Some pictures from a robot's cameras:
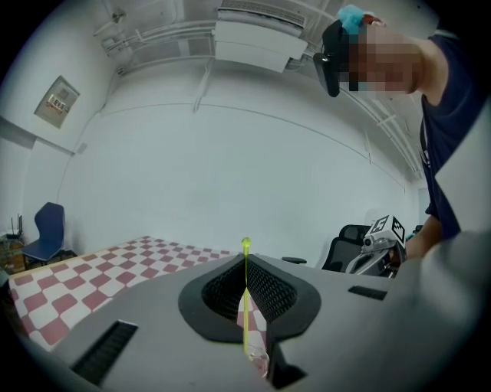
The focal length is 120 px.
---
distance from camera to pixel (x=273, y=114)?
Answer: Relative to the camera, pixel (x=273, y=114) sits at a depth of 1085 millimeters.
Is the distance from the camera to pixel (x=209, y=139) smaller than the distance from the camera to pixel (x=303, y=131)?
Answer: yes
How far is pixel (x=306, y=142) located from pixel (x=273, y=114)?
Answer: The direct distance between pixel (x=306, y=142) and pixel (x=273, y=114) works out to 467 millimeters.
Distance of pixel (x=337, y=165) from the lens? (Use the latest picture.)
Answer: Pixel (x=337, y=165) has a depth from the camera of 1130 millimeters.
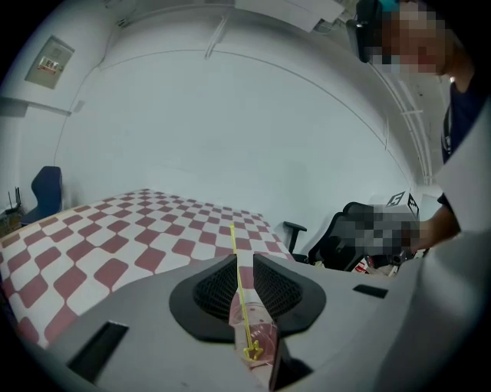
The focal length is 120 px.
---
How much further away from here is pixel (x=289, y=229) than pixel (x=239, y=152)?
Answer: Taking pixel (x=239, y=152) as the reference, pixel (x=289, y=229) is farther away by 189 millimeters.
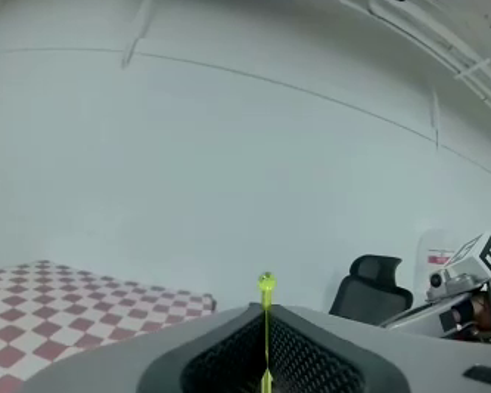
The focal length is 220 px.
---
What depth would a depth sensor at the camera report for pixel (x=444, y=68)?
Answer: Pixel (x=444, y=68) has a depth from the camera of 1795 millimeters.
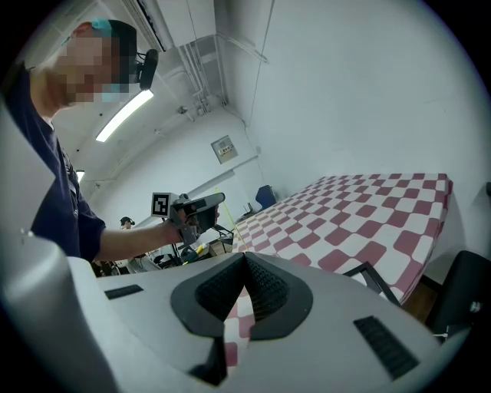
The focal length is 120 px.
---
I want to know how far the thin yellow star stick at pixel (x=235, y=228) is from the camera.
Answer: The thin yellow star stick at pixel (x=235, y=228) is at a depth of 964 millimeters.
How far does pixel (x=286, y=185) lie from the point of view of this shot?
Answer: Pixel (x=286, y=185) sits 2169 millimeters from the camera.
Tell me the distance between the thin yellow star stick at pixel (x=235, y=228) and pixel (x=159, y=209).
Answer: The real-world distance between the thin yellow star stick at pixel (x=235, y=228) and pixel (x=159, y=209) is approximately 761 millimeters.
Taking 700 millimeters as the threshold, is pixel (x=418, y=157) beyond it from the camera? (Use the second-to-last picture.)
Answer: yes
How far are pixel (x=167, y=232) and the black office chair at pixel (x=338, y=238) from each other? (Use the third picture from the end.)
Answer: The 3D distance between pixel (x=167, y=232) and the black office chair at pixel (x=338, y=238) comes to 1255 millimeters.
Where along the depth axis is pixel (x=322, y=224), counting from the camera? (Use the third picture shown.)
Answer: Looking through the camera, pixel (x=322, y=224) is about 1306 millimeters away.
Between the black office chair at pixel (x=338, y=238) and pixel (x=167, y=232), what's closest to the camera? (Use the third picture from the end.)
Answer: Between pixel (x=167, y=232) and the black office chair at pixel (x=338, y=238), the nearer to the camera turns out to be pixel (x=167, y=232).
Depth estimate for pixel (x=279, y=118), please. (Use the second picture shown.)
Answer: The estimated depth of pixel (x=279, y=118) from the camera is 805 millimeters.
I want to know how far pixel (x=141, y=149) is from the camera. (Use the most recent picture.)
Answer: The camera is separated from pixel (x=141, y=149) by 2333 millimeters.
